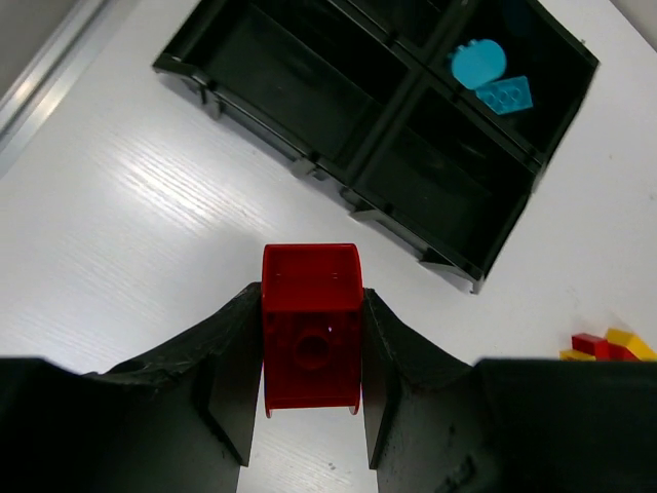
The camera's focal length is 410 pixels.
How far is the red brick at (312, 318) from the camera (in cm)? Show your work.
Physical size ≈ 5.6 cm
Endpoints: (311, 245), (314, 407)
Size in pixels = sqrt((314 - 311)^2 + (407 - 245)^2) = 162 px
Depth = focal length * physical size / size in pixels = 410 * 5.6 / 162 = 14.2 cm
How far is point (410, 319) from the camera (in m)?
0.42
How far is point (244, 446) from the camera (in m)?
0.11
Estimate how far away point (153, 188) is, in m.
0.35
